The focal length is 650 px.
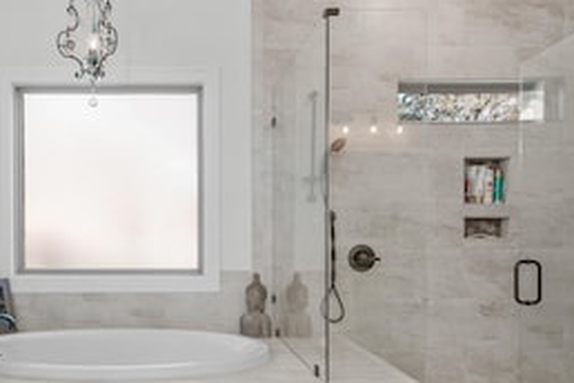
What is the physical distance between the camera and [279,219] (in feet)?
11.7

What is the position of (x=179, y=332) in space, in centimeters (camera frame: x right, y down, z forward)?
(-59, 76, 342)

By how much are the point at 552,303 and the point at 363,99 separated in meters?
1.44

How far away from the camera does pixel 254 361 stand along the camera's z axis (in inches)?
110

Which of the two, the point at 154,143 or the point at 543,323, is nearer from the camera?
the point at 543,323

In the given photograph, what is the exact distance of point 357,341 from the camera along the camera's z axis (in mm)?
3350

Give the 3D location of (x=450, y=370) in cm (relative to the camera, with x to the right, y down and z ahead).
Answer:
(90, 103, 388)

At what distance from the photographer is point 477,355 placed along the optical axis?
12.8ft

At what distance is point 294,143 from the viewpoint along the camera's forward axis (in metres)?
3.24

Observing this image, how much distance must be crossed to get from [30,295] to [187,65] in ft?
5.13

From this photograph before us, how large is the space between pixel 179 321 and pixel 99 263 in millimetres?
592

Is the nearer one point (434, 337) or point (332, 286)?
point (332, 286)

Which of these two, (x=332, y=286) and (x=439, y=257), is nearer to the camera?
(x=332, y=286)

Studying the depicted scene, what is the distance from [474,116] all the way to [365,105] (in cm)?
66

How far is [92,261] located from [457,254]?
2.10 metres

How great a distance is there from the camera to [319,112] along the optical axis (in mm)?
2962

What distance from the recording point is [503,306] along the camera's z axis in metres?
3.96

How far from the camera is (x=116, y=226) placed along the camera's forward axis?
3.73m

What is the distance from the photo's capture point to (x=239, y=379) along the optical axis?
2.56 m

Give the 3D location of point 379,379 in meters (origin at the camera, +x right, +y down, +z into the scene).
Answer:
(0.34, 0.74, 2.60)

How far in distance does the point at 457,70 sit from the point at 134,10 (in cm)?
186
